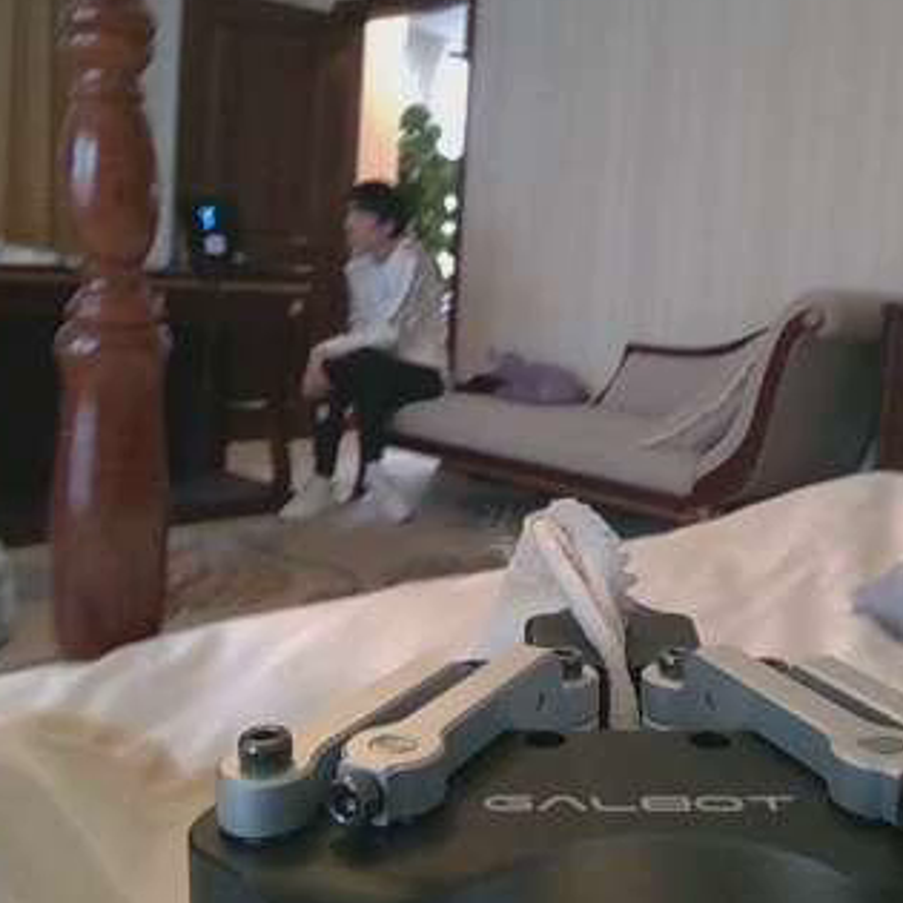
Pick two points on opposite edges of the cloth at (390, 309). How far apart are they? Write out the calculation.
Physical span: about 39.9 cm
Edges: (384, 349), (403, 239)
Apparent span = sqrt((403 - 384)^2 + (349 - 239)^2) = 112 px
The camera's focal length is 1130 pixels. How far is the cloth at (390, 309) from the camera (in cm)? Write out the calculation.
Depth = focal length * physical span / apparent span = 1130 * 39.9 / 112 = 402.6 cm
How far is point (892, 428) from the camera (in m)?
3.15
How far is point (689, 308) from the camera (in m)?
4.15
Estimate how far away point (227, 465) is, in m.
4.09
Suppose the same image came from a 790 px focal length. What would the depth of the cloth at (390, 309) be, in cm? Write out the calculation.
Depth = focal length * physical span / apparent span = 790 * 39.9 / 112 = 281.4 cm
